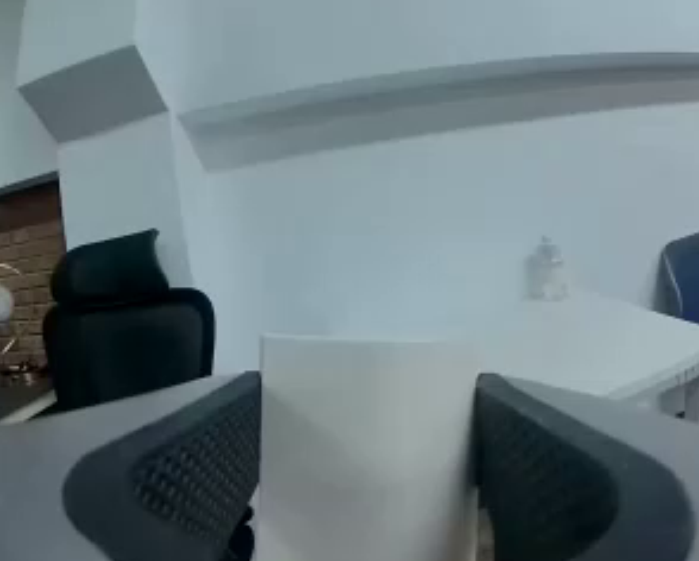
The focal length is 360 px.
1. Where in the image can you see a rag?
I can't tell, because I don't see any rag.
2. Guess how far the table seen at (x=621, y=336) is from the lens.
645 millimeters
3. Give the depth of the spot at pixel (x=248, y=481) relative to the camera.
92 millimeters
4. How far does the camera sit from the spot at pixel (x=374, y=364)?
94 millimeters
